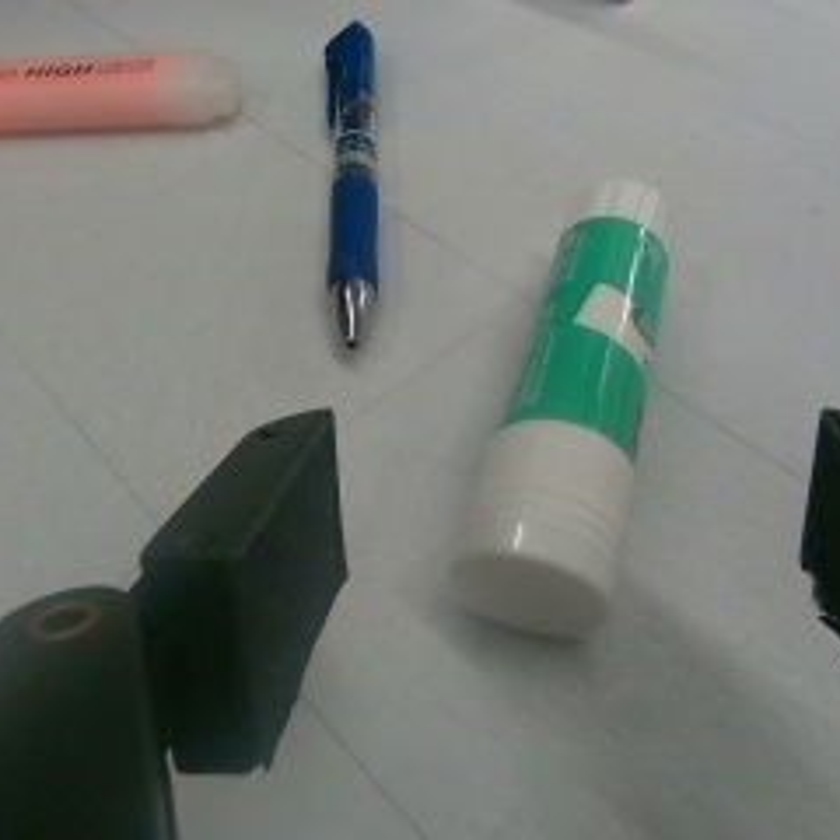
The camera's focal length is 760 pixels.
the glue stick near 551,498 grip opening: 0.022 meters
